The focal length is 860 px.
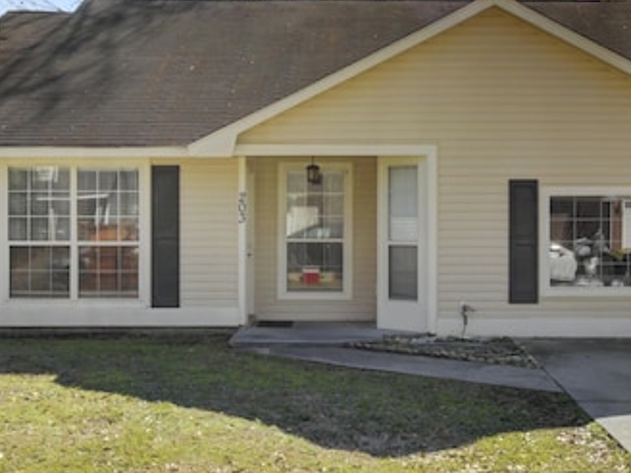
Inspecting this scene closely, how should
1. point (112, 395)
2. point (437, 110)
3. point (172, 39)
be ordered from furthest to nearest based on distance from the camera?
point (172, 39), point (437, 110), point (112, 395)

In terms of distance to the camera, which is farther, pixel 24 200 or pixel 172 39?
pixel 172 39

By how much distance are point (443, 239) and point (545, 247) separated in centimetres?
133

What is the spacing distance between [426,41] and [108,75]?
516 centimetres

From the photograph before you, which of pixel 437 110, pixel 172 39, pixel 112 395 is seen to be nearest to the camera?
pixel 112 395

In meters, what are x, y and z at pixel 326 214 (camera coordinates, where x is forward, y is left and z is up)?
(12.58, -0.16, 0.33)

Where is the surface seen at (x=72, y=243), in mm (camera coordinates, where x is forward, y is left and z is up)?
(11780, 3273, -85)

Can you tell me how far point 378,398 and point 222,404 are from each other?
1.41 meters

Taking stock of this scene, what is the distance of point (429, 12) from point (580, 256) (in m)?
6.58

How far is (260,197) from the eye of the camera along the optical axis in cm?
1262

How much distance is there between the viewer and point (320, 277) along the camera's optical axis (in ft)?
41.2

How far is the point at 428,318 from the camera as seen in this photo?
36.6ft

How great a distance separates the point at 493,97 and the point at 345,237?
118 inches

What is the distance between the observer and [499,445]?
20.9 ft

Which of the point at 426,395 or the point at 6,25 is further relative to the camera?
the point at 6,25

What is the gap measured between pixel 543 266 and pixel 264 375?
164 inches

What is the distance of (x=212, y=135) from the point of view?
11.0 meters

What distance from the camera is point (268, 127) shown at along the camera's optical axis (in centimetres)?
1122

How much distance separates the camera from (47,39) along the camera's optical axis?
1474 centimetres

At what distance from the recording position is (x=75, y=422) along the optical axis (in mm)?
6950

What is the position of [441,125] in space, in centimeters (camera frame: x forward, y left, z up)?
(1103, -164, 144)

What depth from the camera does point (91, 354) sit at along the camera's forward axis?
1015 centimetres

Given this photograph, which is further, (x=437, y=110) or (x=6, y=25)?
(x=6, y=25)
